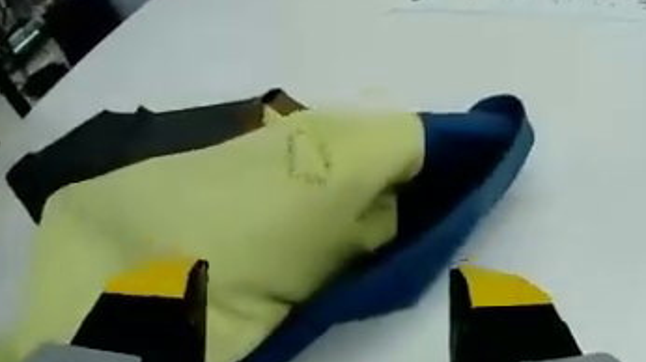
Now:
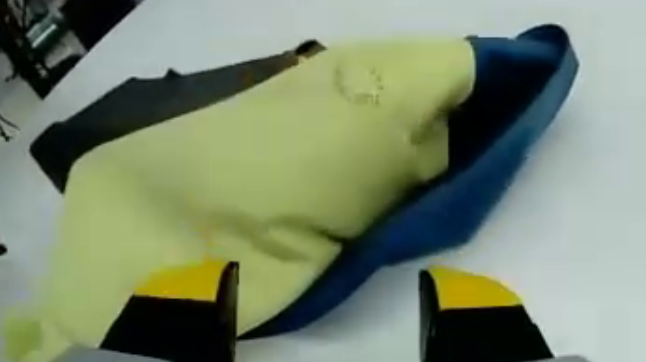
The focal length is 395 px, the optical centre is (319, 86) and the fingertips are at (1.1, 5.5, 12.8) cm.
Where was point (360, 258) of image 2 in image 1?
[308, 321]
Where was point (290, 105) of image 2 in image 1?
[251, 172]
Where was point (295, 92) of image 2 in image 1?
[256, 159]
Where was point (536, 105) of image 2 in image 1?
[486, 180]
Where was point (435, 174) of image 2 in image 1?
[382, 243]
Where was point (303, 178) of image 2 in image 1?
[253, 245]
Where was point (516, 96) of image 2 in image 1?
[467, 172]
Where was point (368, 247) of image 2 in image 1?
[315, 310]
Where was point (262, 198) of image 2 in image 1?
[222, 260]
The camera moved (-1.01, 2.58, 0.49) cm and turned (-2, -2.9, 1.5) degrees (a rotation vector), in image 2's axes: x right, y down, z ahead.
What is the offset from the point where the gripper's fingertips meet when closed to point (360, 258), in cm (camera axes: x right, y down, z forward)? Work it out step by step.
Same point in image 1: (308, 321)
Lens distortion: too large to triangulate
Depth ≈ 13.5 cm
Right of the camera ≈ 1.5 cm
Down from the camera ≈ 6.3 cm
From the fingertips = (right, down, depth) - fingertips = (1.5, 6.3, 13.5) - (1.1, 5.5, 12.8) = (0.4, 0.8, 0.7) cm
Between the fingers? maybe
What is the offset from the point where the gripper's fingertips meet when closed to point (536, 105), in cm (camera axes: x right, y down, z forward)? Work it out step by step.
Same point in image 1: (486, 180)
Lens distortion: too large to triangulate
Depth ≈ 14.3 cm
Right of the camera ≈ 8.8 cm
Down from the camera ≈ 0.8 cm
From the fingertips = (right, down, depth) - fingertips = (8.8, 0.8, 14.3) - (1.1, 5.5, 12.8) = (7.7, -4.7, 1.5) cm
Between the fingers? no
